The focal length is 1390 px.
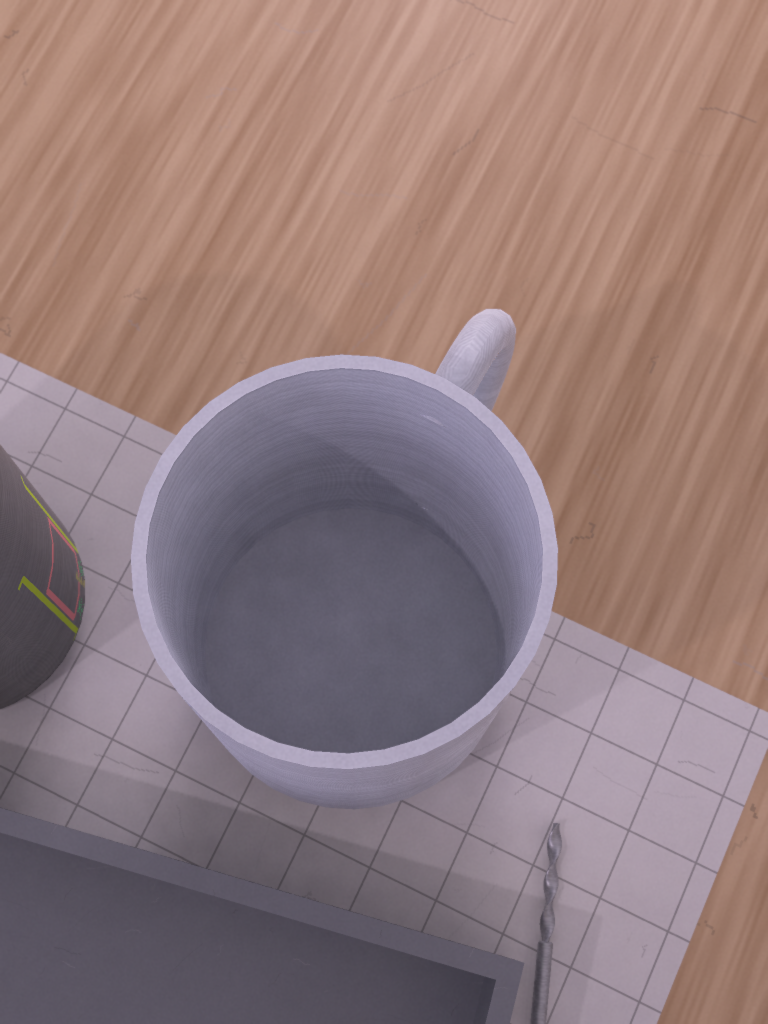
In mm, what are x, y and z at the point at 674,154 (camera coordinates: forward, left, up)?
(428, -89, 110)

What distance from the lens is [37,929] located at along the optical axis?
0.36 metres

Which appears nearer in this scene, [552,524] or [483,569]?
[552,524]

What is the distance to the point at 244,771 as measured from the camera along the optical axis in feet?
1.23

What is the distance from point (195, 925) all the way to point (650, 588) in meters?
0.15

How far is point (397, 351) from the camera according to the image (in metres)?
0.41

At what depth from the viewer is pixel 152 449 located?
15.72 inches

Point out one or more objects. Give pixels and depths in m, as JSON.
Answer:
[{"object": "mug", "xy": [349, 567], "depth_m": 0.386}]

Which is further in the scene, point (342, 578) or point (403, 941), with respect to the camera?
point (342, 578)

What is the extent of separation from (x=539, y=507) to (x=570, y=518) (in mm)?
115

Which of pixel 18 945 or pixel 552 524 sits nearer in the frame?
pixel 552 524

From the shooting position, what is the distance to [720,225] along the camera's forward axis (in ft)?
1.38

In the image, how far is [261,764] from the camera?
30.0cm

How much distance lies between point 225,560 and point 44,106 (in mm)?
162

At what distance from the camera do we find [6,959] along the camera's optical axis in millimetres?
358

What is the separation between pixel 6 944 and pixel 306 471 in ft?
0.47

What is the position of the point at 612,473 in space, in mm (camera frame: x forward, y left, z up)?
(399, -65, 11)

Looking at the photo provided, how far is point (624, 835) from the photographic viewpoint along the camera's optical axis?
0.37 meters
